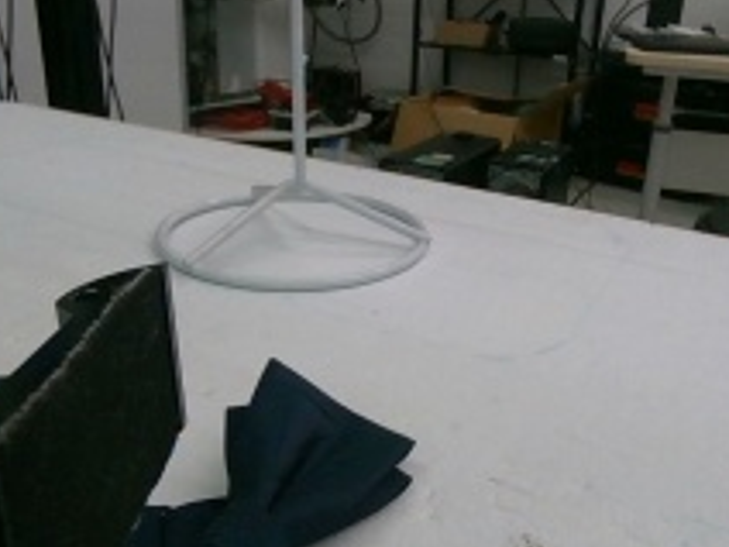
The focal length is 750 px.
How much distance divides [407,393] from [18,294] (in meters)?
0.173

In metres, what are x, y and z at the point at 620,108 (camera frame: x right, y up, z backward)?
(0.915, 0.588, -2.616)

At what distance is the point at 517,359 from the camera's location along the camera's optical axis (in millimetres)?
274

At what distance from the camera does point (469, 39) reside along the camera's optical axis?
10.212 feet

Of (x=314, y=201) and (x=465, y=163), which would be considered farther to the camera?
(x=465, y=163)

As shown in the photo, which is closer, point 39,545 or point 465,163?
point 39,545

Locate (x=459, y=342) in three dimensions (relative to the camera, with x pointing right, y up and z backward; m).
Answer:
(0.037, -0.026, -0.286)

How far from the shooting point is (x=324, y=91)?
10.490 ft

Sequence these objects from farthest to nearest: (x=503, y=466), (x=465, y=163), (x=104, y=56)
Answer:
(x=465, y=163), (x=104, y=56), (x=503, y=466)

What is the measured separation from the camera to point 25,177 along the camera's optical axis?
0.479 meters

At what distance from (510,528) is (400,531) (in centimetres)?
2.9

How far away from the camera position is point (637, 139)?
2.621 meters

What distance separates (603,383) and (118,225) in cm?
26.0

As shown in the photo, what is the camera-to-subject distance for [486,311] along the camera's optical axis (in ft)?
1.017

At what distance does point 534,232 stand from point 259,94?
2794 millimetres

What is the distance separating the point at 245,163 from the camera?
525 mm

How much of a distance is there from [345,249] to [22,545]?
310 mm

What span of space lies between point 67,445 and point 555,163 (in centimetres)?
184.4

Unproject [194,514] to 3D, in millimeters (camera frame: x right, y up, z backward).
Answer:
(-41, -59, -184)

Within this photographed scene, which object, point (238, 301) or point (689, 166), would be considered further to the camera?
point (689, 166)

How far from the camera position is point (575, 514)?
0.197 meters

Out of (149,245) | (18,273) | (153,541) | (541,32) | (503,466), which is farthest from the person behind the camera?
(541,32)

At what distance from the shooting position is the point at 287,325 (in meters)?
0.295
